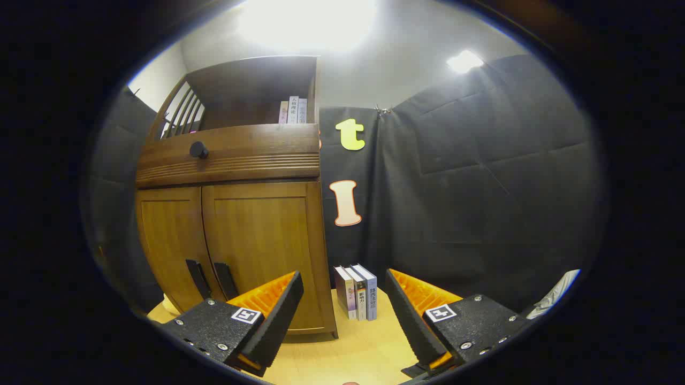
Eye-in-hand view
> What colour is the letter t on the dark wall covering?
Yellow-green
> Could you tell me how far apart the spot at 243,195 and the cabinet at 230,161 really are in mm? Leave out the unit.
88
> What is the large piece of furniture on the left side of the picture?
A wooden cabinet
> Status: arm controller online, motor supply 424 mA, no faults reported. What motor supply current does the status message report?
The status message reports a motor supply current of 424 mA.
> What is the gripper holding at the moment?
The gripper isn't holding anything; its jaws are open and empty.
